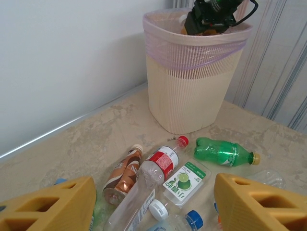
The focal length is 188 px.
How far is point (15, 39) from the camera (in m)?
0.48
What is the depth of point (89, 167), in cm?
48.1
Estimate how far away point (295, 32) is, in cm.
55.9
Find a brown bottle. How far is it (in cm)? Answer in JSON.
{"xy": [122, 176], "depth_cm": 39.3}
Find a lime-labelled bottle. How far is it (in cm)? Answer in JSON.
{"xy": [186, 180], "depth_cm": 41.1}
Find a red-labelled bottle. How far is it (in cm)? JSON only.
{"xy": [163, 163], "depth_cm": 41.4}
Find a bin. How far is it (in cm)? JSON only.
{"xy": [191, 91], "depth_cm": 46.7}
